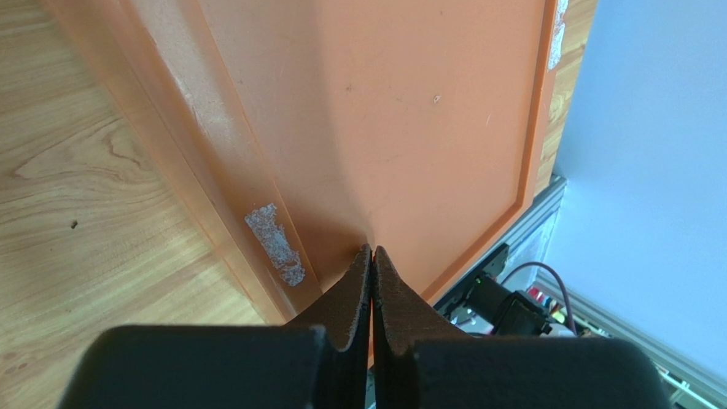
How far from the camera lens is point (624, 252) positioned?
74.0cm

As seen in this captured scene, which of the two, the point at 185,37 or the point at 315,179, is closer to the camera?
the point at 185,37

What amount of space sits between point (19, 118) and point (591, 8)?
60.9 cm

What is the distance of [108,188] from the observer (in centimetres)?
21.8

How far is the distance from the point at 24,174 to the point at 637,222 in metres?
0.82

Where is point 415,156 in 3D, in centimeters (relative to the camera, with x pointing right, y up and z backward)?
(1.9, 1.8, -14.8)

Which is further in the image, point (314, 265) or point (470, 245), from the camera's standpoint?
point (470, 245)

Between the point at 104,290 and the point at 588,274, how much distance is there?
0.86 metres

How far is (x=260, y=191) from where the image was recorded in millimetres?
101

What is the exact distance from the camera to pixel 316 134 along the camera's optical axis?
111 mm

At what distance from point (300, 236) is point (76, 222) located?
16.4cm

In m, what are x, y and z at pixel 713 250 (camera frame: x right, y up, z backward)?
(0.562, -0.074, -0.619)

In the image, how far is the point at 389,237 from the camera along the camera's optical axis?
15.8 centimetres

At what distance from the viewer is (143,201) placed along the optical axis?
0.770 feet

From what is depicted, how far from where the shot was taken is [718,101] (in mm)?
521

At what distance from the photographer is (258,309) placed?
319mm

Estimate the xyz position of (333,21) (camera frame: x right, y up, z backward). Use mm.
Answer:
(-7, 46, -99)

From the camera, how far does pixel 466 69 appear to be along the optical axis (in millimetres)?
144

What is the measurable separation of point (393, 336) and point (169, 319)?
263mm

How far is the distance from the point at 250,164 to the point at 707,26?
65.2 centimetres

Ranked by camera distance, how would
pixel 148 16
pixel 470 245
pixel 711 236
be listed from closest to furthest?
pixel 148 16 → pixel 470 245 → pixel 711 236

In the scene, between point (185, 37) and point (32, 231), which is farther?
point (32, 231)

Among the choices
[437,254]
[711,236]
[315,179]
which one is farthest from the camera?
[711,236]
